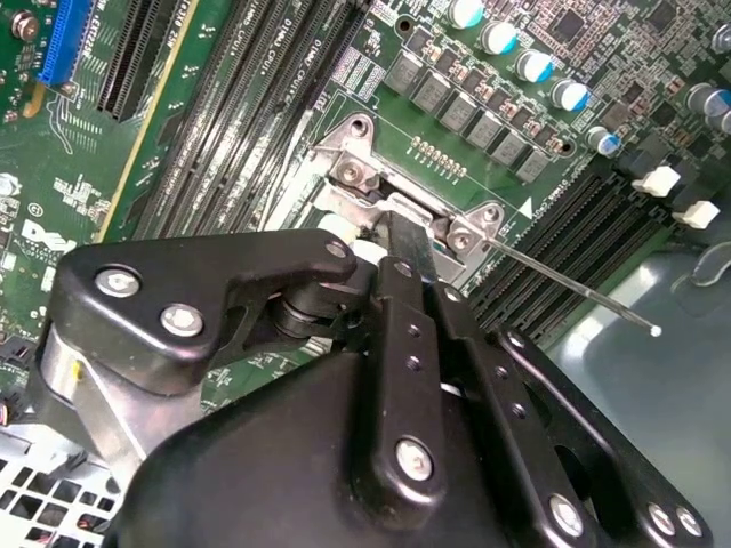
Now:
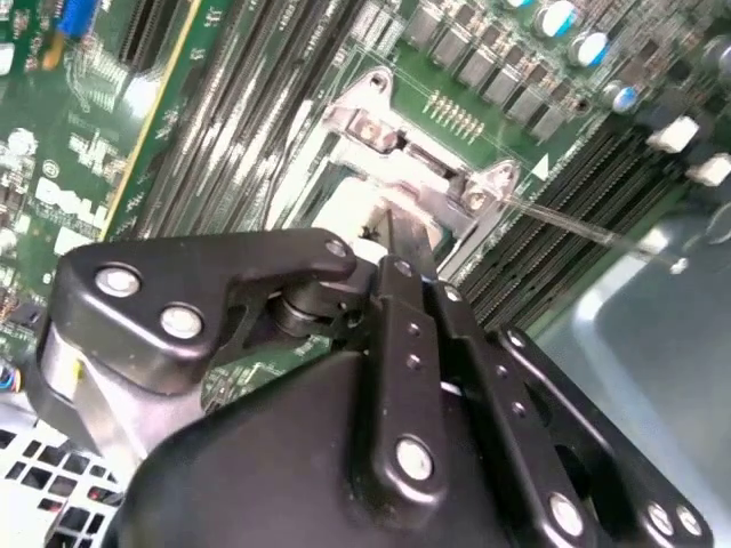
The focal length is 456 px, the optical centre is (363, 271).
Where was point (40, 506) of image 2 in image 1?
[28, 536]
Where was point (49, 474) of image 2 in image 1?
[39, 502]
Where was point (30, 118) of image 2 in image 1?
[13, 161]
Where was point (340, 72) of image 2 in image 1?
[323, 116]
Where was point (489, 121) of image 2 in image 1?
[473, 163]
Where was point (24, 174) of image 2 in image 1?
[9, 213]
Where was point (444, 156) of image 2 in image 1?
[428, 199]
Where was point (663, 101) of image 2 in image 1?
[646, 145]
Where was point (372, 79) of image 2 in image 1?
[354, 123]
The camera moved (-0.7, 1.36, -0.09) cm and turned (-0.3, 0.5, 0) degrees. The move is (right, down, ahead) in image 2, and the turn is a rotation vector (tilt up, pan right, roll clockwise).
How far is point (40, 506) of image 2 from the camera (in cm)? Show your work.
In image 1: (28, 536)
Lens distortion: small
Corrected for the turn = (28, 536) rotated by (0.3, -0.5, 0) degrees = (23, 535)
Shift in y = 535 - 506 = 29 px
Pixels from centre = 535 - 271 = 264 px
Depth = (focal length * move down - pixels from centre * move ahead) / shift = (456 * 1.36 - 264 * (-0.09)) / 29 = (620.16 - (-23.76)) / 29 = 643.92 / 29 = 22.2 cm
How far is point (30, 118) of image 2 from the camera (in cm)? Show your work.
In image 1: (13, 161)
Lens distortion: small
Corrected for the turn = (13, 161) rotated by (0.3, -0.5, 0) degrees = (6, 158)
Shift in y = 158 - 118 = 40 px
Pixels from centre = 158 - 271 = -113 px
Depth = (focal length * move down - pixels from centre * move ahead) / shift = (456 * 1.36 - (-113) * (-0.09)) / 40 = (620.16 - 10.17) / 40 = 609.99 / 40 = 15.2 cm
